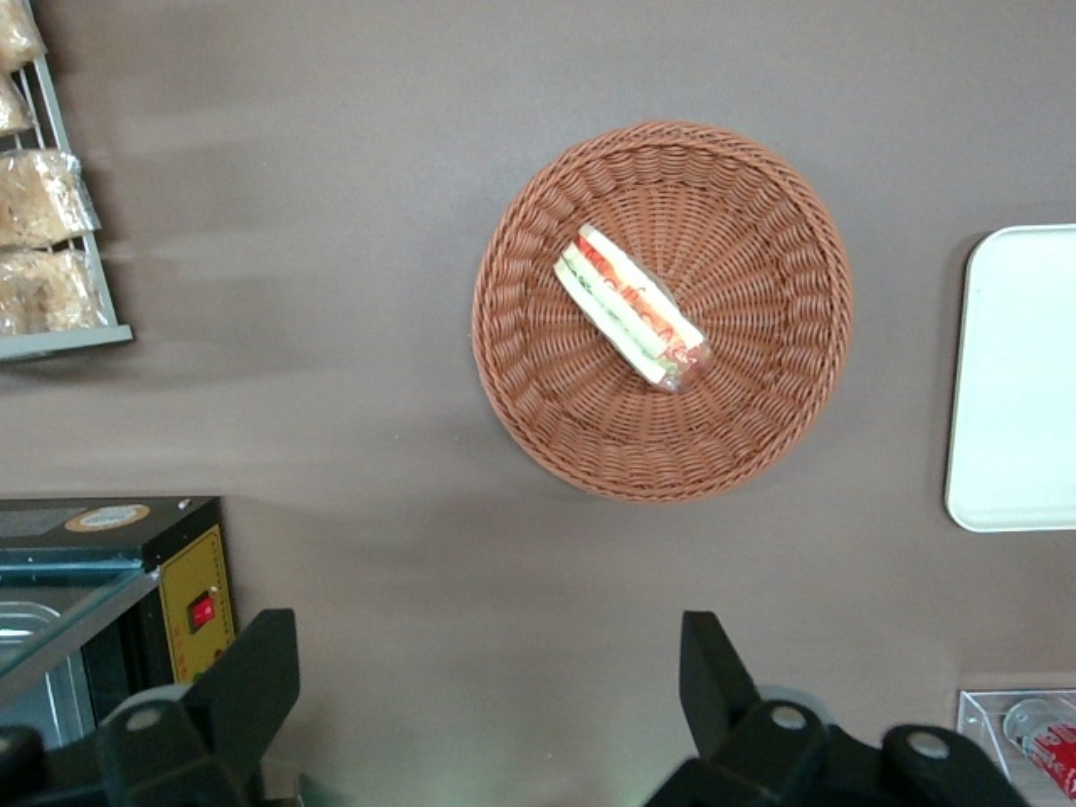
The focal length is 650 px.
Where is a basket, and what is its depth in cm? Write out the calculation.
Location: (757, 253)
Opposite edges: (473, 312), (851, 312)
Apparent size = 851 - 473 = 378 px
Actual size ≈ 29.3 cm
Depth = focal length · actual size / apparent size = 650 · 29.3 / 378 = 50.4 cm
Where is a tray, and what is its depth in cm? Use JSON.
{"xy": [1016, 379], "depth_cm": 56.2}
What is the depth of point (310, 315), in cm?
56.9
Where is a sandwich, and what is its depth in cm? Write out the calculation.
Location: (631, 308)
Opposite edges: (601, 332), (656, 282)
Apparent size = √((656 - 601)² + (332 - 282)²) = 74 px
Actual size ≈ 5.2 cm
Depth = focal length · actual size / apparent size = 650 · 5.2 / 74 = 45.7 cm
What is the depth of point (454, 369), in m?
0.575
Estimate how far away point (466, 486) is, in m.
0.598
